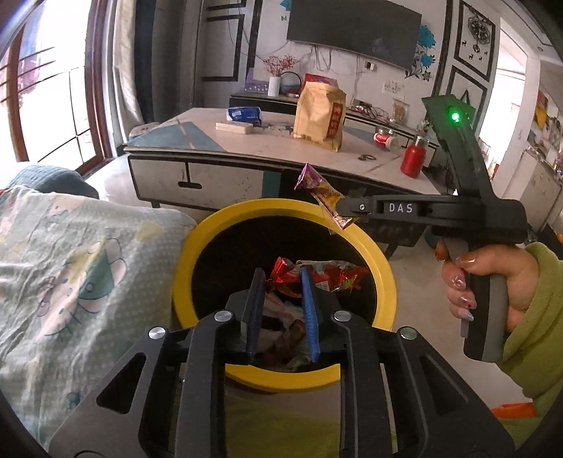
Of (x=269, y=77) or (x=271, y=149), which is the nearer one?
(x=271, y=149)

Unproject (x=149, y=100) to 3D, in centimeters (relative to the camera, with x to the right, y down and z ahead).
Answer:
(-124.4, -116.0, 151.1)

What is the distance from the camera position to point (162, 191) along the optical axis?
2.689 ft

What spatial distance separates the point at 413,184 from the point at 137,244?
2.782 ft

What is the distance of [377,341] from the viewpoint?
2.70 inches

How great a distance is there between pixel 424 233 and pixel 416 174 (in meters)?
0.603

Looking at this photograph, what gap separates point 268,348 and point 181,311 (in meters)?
0.227

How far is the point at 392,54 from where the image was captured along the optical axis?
4.505 ft

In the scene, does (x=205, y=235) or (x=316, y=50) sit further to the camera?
(x=316, y=50)

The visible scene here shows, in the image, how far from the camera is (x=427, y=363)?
51 mm

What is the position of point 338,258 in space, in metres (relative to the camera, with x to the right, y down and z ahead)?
(0.092, 0.055, 0.340)

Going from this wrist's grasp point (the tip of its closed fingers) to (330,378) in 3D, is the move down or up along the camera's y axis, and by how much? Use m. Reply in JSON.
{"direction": "down", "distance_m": 0.101}

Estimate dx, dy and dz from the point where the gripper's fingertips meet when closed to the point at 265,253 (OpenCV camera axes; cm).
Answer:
(-2.7, 1.5, 23.6)

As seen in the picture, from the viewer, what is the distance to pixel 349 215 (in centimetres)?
20.8

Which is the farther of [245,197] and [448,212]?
[245,197]

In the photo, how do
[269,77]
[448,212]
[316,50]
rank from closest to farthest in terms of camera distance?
1. [448,212]
2. [316,50]
3. [269,77]

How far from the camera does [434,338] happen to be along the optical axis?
2.095 feet

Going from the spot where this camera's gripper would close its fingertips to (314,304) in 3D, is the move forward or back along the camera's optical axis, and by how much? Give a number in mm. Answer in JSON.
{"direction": "back", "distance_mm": 41}

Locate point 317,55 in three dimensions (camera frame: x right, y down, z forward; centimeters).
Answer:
(34.6, -164.1, 162.2)

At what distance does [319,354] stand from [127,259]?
0.178 metres

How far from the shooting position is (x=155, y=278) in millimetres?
159

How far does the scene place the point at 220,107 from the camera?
2.119m

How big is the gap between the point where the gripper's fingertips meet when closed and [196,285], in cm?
15.7

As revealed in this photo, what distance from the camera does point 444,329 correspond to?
2.197ft

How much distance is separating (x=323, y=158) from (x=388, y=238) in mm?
440

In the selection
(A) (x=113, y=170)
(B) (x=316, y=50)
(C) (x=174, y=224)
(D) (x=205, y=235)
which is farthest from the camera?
(B) (x=316, y=50)

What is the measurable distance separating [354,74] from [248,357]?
2.321m
